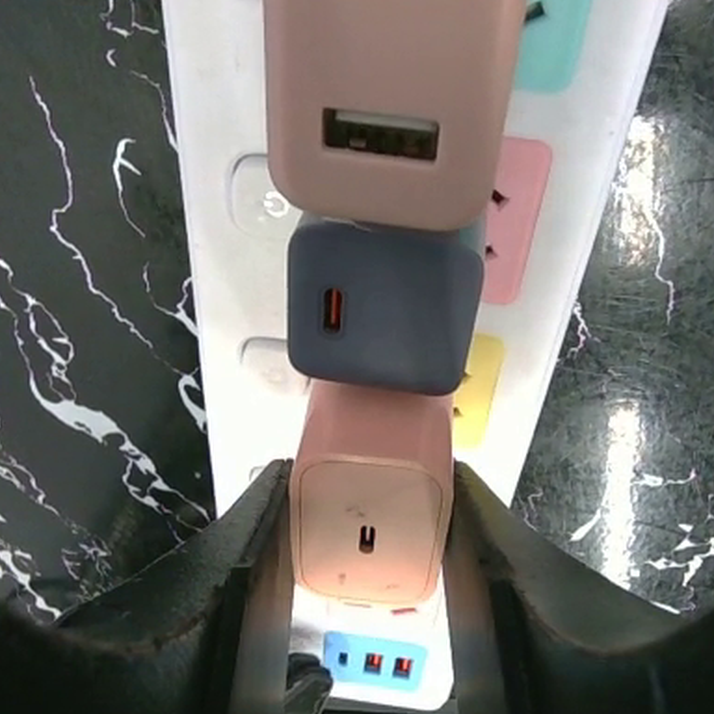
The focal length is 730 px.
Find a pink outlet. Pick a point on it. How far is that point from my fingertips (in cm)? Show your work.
Where the fingertips would meet: at (368, 480), depth ≈ 14.9 cm
Pink outlet: at (525, 162), depth ≈ 12.8 cm
Ahead = object depth − fingertip depth = 12.8 − 14.9 = -2.1 cm
Right of the fingertips ≈ 2.8 cm
Down from the fingertips ≈ -5.9 cm
Straight-line distance = √(ahead² + right² + down²) = √((-2.1)² + 2.8² + (-5.9)²) = 6.9 cm
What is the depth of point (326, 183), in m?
0.094
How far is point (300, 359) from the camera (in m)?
0.115
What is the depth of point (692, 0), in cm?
14.2
